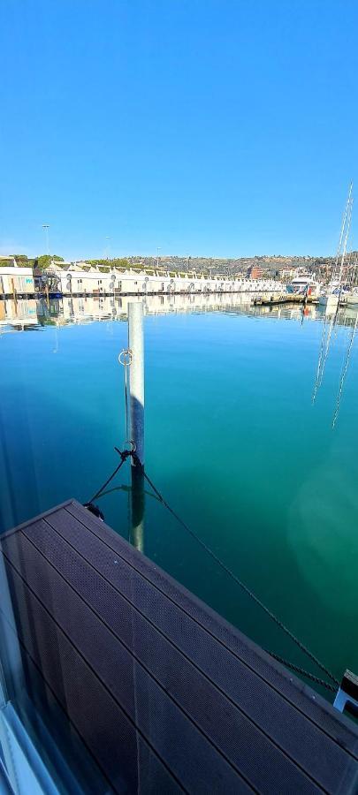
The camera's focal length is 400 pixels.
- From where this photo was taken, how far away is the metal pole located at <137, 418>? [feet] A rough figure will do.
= 17
